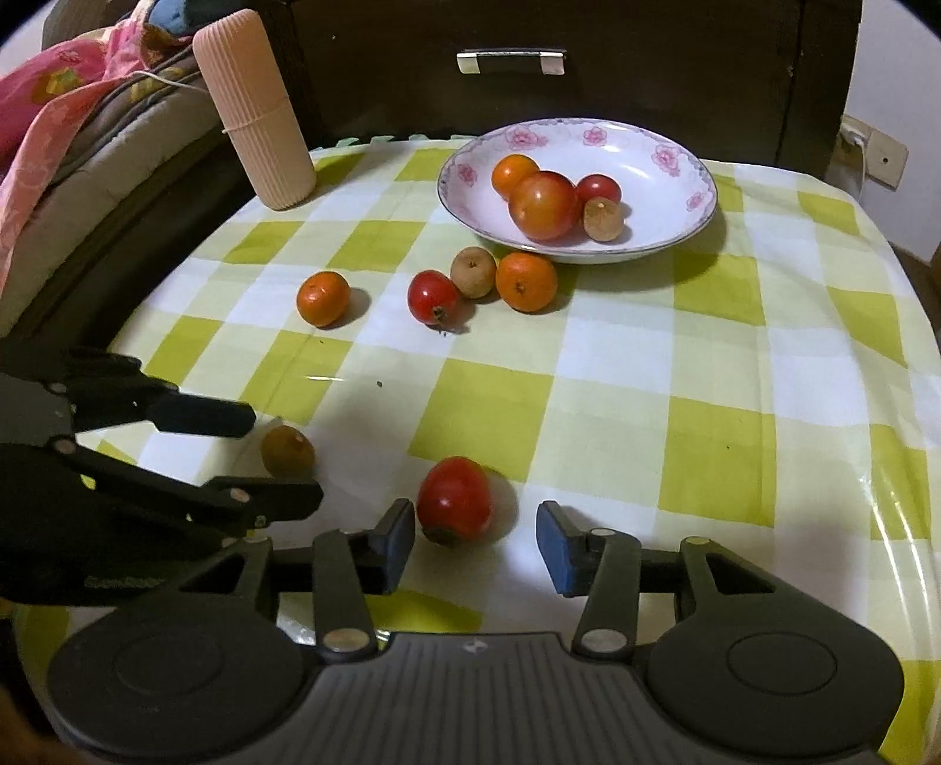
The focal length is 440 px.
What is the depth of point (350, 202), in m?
0.329
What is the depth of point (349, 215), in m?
0.318
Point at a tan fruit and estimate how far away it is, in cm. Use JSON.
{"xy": [475, 266], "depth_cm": 22.9}
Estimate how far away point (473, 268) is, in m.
0.229
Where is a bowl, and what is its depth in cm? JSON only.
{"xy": [668, 189], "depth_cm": 26.2}
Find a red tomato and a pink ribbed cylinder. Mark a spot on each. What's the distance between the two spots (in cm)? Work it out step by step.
Red tomato: at (456, 508), depth ≈ 14.0 cm
Pink ribbed cylinder: at (256, 126), depth ≈ 26.5 cm
Gap in the image plane ≈ 31.0 cm
Depth gap = 26.5 − 14.0 = 12.5 cm
Total distance = √(gap in the image plane² + depth gap²) = √(31.0² + 12.5²) = 33.4 cm
